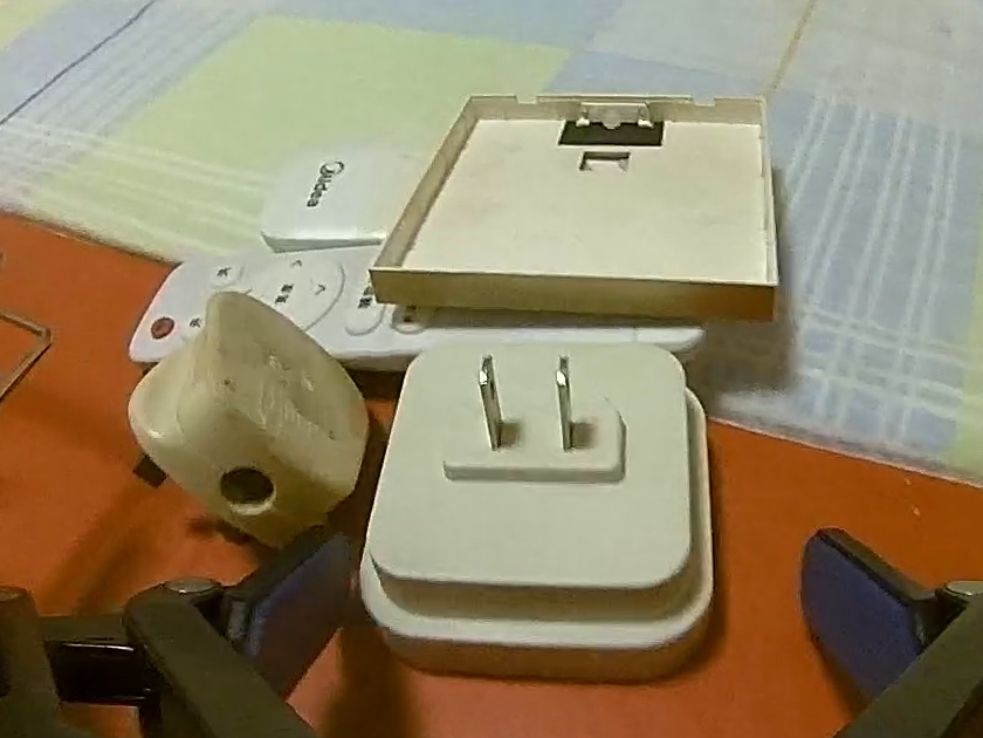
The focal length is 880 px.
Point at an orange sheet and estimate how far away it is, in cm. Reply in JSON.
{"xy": [47, 506], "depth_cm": 17.9}
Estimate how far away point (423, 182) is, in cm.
21.3
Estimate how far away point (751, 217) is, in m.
0.199
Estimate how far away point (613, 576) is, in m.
0.135
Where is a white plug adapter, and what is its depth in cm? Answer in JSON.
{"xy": [541, 523], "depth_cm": 14.3}
